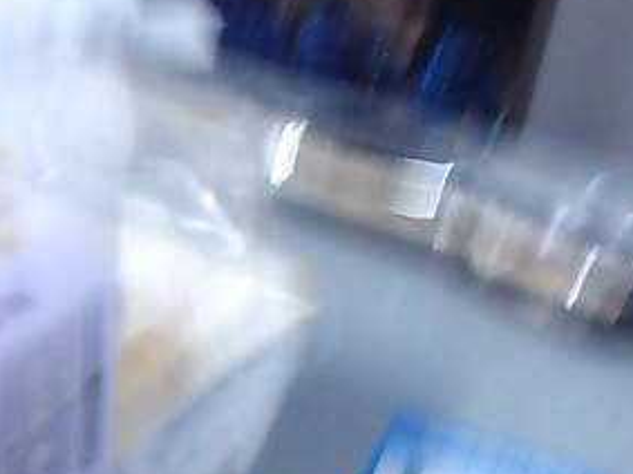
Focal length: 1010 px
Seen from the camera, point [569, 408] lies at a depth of 21 cm.
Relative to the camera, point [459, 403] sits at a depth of 21 cm.
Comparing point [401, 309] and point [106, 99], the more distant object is point [106, 99].
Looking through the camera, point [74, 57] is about 33 cm away.
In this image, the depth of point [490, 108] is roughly 49 cm.
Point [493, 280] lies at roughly 25 cm from the camera.
